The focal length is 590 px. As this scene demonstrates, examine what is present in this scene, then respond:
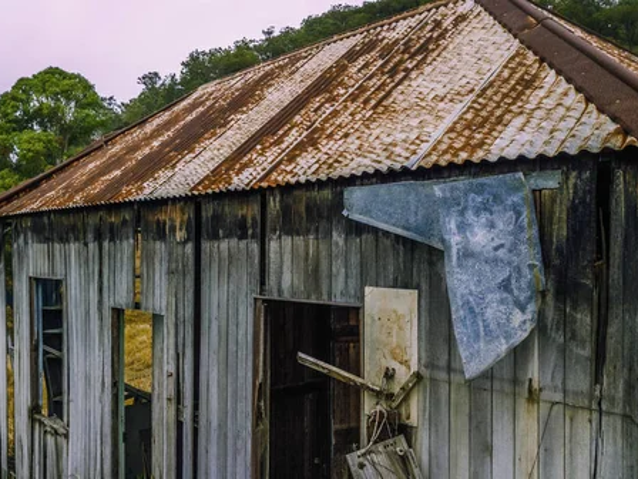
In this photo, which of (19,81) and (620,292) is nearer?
(620,292)

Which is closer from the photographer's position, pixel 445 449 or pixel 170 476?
pixel 445 449

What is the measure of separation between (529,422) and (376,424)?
1022 mm

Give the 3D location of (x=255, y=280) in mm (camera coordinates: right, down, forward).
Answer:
(-517, 330, 4759)

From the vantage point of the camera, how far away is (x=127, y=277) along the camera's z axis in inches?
239

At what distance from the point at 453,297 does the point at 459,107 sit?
151 centimetres

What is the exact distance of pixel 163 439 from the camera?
5.71 meters

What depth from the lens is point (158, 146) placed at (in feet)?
24.2

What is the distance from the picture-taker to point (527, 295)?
125 inches

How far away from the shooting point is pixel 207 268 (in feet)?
17.2

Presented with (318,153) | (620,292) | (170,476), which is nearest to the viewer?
(620,292)

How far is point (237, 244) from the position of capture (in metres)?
4.91

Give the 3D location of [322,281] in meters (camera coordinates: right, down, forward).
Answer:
(0.02, 0.31, 4.28)

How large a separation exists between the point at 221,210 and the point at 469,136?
228 cm

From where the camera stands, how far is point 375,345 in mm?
3992

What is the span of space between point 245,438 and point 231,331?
88 centimetres

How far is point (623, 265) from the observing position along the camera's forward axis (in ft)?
9.72

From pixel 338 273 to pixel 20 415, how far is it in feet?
20.4

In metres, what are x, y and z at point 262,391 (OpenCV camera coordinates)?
(-0.46, 1.23, 4.76)

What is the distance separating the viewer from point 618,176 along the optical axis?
2.97 metres

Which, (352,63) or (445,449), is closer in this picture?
(445,449)

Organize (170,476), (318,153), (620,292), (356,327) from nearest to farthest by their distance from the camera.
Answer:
(620,292) < (318,153) < (170,476) < (356,327)

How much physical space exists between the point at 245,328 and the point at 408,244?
68.6 inches
